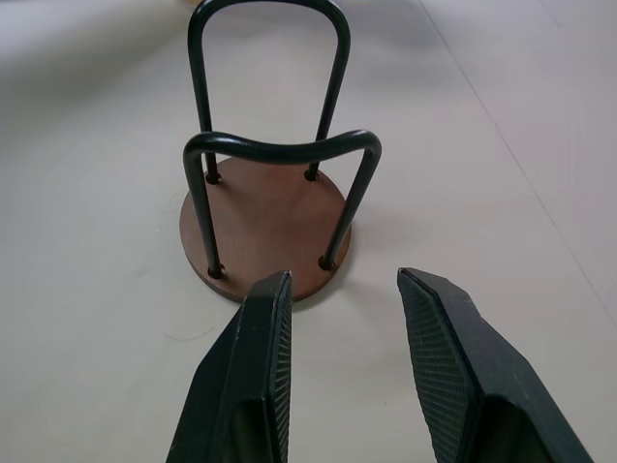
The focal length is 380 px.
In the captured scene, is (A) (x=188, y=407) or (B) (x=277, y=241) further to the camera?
(B) (x=277, y=241)

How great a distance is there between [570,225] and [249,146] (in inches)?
10.90

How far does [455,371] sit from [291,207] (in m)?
0.177

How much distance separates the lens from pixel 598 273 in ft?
0.897

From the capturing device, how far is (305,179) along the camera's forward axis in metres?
0.246

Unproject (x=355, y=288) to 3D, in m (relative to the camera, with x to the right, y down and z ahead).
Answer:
(0.028, 0.034, 0.228)

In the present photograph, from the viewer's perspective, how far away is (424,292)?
0.268ft

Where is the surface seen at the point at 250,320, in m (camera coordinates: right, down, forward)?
(-0.011, 0.017, 0.073)

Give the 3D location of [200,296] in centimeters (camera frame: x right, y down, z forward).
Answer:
(-6.0, 3.7, 21.3)

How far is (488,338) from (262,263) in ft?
0.511

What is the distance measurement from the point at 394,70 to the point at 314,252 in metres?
0.204

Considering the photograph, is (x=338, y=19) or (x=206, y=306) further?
(x=206, y=306)

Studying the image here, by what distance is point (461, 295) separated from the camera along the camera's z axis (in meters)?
0.078

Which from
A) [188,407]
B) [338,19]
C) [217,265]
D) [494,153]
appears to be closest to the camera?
[188,407]

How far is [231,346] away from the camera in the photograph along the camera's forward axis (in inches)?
2.69

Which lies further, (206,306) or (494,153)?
(494,153)

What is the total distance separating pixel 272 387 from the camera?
0.062 metres

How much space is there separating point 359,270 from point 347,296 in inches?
0.76

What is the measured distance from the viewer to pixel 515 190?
0.293 m

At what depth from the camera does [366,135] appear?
4.71 inches

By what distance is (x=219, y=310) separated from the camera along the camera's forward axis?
0.211 metres

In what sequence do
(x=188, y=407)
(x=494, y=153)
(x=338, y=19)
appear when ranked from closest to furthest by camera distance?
(x=188, y=407), (x=338, y=19), (x=494, y=153)

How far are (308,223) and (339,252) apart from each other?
25mm
